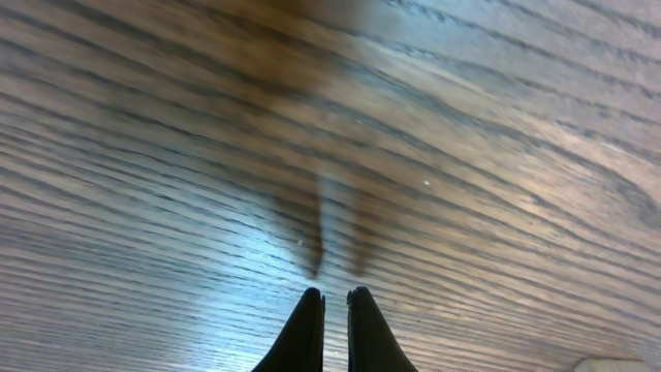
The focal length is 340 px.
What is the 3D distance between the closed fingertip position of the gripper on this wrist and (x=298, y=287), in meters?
0.014

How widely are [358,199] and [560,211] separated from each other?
59mm

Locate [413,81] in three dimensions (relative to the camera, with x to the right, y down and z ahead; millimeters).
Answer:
(18, -24, 75)

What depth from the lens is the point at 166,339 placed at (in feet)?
0.376

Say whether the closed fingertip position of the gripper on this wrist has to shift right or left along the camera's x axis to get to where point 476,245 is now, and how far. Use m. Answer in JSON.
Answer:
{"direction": "right", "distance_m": 0.045}

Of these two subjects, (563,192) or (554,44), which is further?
(563,192)

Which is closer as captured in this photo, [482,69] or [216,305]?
[482,69]

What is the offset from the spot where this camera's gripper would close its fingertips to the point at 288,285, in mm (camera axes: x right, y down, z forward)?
(-13, -3, 10)

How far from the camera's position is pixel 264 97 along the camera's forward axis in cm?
7.4

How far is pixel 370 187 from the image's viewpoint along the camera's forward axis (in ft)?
0.289

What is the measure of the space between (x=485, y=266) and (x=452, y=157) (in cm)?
4.3

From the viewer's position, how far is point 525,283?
0.111 meters

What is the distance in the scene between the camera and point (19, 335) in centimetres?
10.9

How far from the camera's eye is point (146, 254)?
0.095m

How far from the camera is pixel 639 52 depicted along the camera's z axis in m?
0.074

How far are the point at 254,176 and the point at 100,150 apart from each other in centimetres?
3.6

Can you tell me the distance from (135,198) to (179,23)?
0.045 m

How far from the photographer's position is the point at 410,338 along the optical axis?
12.2 centimetres

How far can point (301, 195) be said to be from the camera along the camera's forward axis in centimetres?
8.8

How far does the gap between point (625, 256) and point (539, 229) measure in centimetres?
3.6

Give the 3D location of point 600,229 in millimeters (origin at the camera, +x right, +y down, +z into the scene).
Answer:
(82, 13, 101)

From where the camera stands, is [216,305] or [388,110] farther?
[216,305]

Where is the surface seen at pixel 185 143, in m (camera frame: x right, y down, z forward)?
(-0.034, -0.010, 0.079)

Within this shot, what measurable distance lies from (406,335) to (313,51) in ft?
0.334

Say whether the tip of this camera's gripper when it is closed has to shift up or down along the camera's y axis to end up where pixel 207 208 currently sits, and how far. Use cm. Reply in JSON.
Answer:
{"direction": "up", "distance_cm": 2.8}
